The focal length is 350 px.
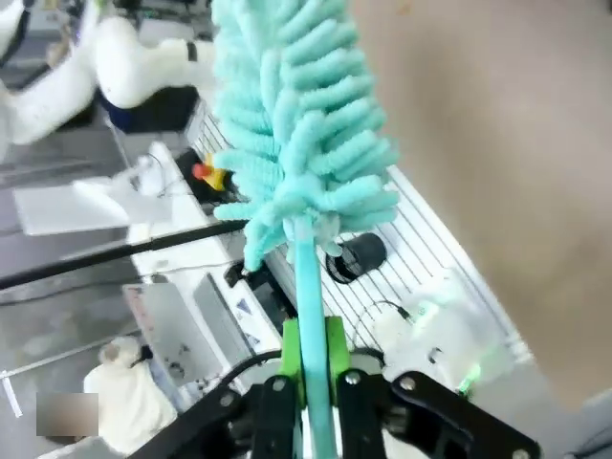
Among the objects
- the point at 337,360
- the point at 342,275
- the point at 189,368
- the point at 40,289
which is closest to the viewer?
the point at 337,360

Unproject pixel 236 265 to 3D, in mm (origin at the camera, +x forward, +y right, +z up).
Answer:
(860, -177, -73)

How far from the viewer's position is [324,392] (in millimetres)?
113

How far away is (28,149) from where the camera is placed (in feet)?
9.448

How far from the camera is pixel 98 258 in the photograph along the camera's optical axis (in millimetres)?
441

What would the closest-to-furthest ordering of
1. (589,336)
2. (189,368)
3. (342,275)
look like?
(589,336) → (342,275) → (189,368)

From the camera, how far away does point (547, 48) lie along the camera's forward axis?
297 millimetres

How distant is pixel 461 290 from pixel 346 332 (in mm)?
306

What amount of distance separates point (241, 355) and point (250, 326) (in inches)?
4.32

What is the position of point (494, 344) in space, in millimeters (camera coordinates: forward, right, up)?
(540, 342, -196)

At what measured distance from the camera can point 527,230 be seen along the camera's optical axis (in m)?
0.369

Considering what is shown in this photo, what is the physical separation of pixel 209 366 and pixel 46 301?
210.5cm

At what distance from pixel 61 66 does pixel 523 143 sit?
0.832 m

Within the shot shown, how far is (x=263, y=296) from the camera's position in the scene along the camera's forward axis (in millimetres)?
852

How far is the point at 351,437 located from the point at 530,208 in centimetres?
39.4

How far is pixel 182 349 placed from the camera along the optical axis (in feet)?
3.034

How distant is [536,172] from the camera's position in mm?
347

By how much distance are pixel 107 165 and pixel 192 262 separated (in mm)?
3133

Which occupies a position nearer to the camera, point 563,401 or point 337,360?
point 337,360

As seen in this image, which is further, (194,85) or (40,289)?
(40,289)

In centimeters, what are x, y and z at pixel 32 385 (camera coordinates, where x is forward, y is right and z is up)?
(165.3, -186.7, -101.9)

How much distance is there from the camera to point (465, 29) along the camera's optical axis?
14.16 inches

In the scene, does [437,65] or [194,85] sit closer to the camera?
[437,65]
